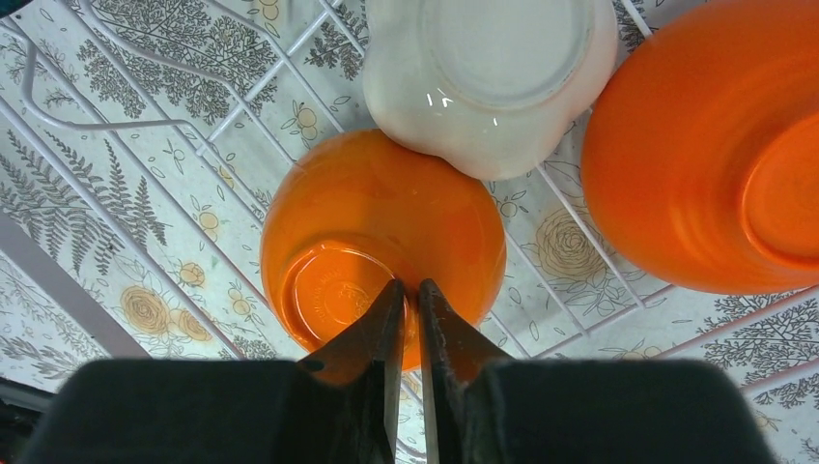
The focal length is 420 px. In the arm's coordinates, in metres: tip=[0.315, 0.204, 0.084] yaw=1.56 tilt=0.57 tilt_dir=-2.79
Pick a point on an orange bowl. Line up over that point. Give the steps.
Orange bowl: pixel (380, 217)
Where the gripper would land: (411, 288)
Offset right in the image ≈ -0.012 m
Offset up in the image ≈ 0.024 m
Image right, in the arm's axes = (cos(yaw), sin(yaw)) = (cos(1.56), sin(1.56)) = (0.011, 1.000)
Image up, in the arm's axes = (-sin(yaw), cos(yaw)) = (-1.000, 0.011)
Move = offset right * image right + offset up * image up = -0.012 * (0.011, 1.000) + 0.024 * (-1.000, 0.011) = (-0.024, -0.012) m
Goal = tip + move = (0.315, 0.204) + (-0.024, -0.012) = (0.291, 0.192) m
Length of the move = sqrt((-0.024)^2 + (-0.012)^2) = 0.027 m
Lined up to begin with (within 0.02 m)? 0.027 >= 0.02, so no
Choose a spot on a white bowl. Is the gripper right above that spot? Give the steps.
White bowl: pixel (487, 70)
Where the gripper would land: (411, 288)
Offset right in the image ≈ 0.022 m
Offset up in the image ≈ 0.072 m
Image right, in the arm's axes = (cos(yaw), sin(yaw)) = (cos(1.56), sin(1.56)) = (0.011, 1.000)
Image up, in the arm's axes = (-sin(yaw), cos(yaw)) = (-1.000, 0.011)
Move = offset right * image right + offset up * image up = 0.022 * (0.011, 1.000) + 0.072 * (-1.000, 0.011) = (-0.072, 0.023) m
Goal = tip + move = (0.315, 0.204) + (-0.072, 0.023) = (0.243, 0.227) m
Length of the move = sqrt((-0.072)^2 + 0.023^2) = 0.076 m
Lined up (within 0.02 m)? 0.076 >= 0.02, so no
